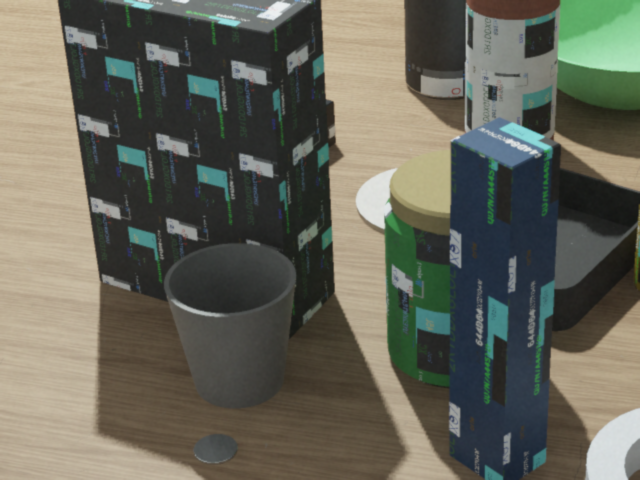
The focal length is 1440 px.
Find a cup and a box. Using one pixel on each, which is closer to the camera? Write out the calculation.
Cup: pixel (239, 341), depth ≈ 83.2 cm
Box: pixel (501, 296), depth ≈ 73.0 cm
Comparison: 73.0 < 83.2
Answer: box
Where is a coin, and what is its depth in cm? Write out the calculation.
Location: (215, 449)
Opposite edges: (194, 449), (237, 449)
Span in pixels = 237 - 194 = 43 px
Actual span ≈ 2.5 cm
Depth = focal length · actual span / span in pixels = 1440 · 2.5 / 43 = 83.7 cm
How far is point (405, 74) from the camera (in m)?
1.227
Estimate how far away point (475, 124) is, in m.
1.104
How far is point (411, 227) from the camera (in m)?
0.827
